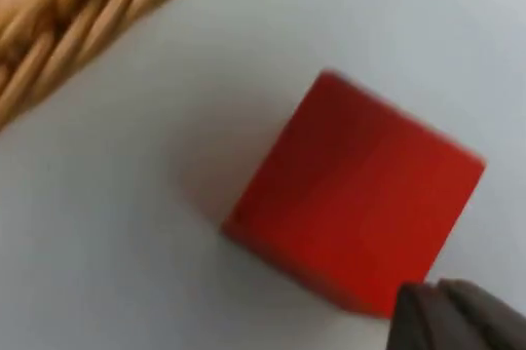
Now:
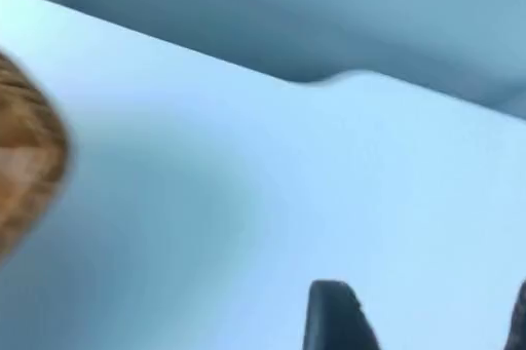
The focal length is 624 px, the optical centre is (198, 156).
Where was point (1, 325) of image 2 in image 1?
[129, 117]
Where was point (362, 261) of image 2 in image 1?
out of view
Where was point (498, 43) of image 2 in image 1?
out of view
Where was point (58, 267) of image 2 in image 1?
[233, 44]
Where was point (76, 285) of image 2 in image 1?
[260, 79]
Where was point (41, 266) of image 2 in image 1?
[206, 37]
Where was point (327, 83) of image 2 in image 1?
out of view
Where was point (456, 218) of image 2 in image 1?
out of view
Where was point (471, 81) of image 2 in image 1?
out of view
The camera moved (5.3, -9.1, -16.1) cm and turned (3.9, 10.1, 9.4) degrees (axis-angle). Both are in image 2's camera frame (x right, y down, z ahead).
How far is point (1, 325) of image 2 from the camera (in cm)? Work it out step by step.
Same point in image 1: (129, 117)
Lens distortion: small
With the camera's turn undone = (129, 117) rotated by (-3.9, -10.1, -9.4) degrees = (13, 180)
Parallax in y = 180 - 325 = -145 px
Pixels from centre = 180 - 156 = 24 px
Depth = (focal length * move down - pixels from centre * move ahead) / parallax = (624 * (-9.1) - 24 * (-16.1)) / (-145) = (-5678.4 - (-386.4)) / (-145) = -5292 / (-145) = 36.5 cm
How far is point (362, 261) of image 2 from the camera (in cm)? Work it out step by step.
Same point in image 1: out of view, so can't triangulate
Estimated depth ~ 42.0 cm
